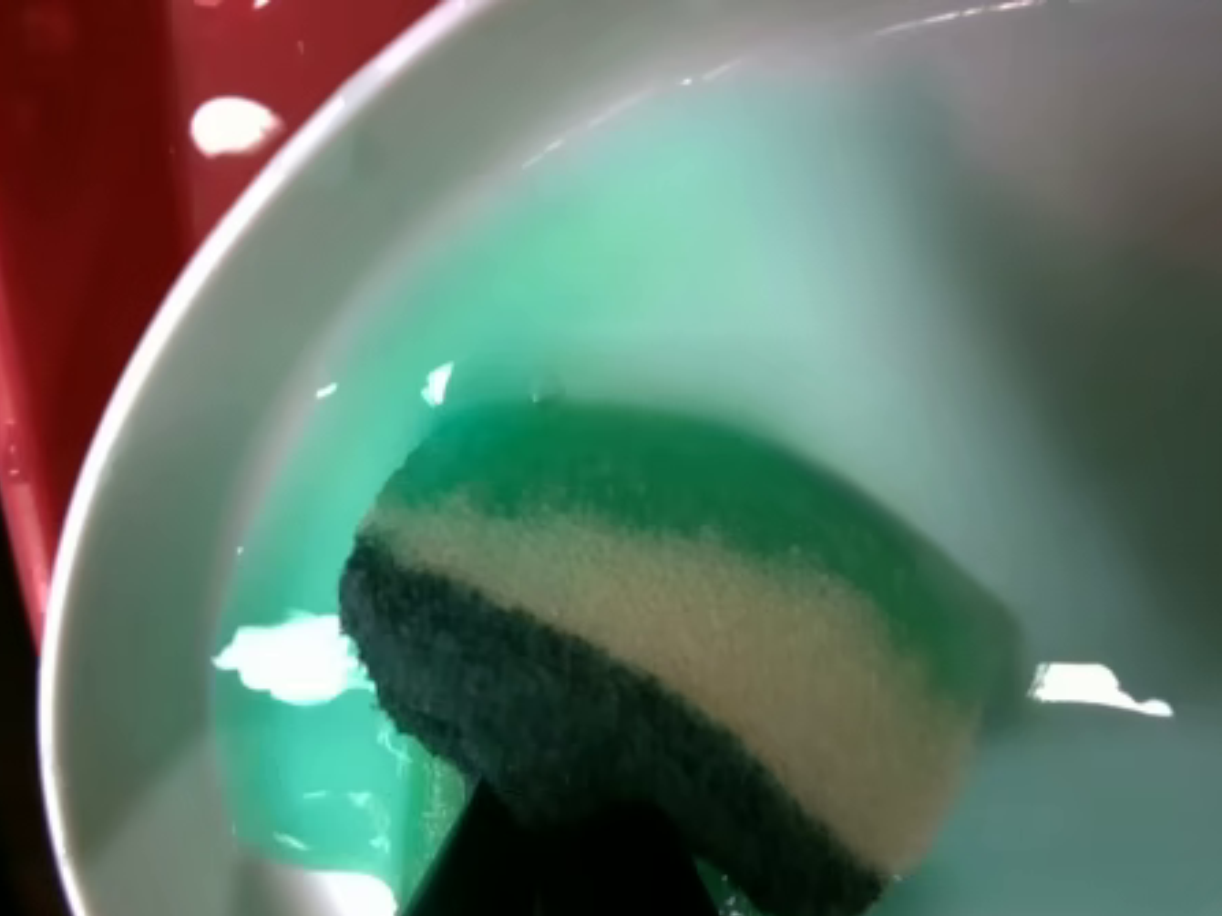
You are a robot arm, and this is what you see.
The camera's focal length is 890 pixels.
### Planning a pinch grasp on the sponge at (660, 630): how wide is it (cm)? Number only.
3.8

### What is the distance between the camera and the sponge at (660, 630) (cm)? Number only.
8.2

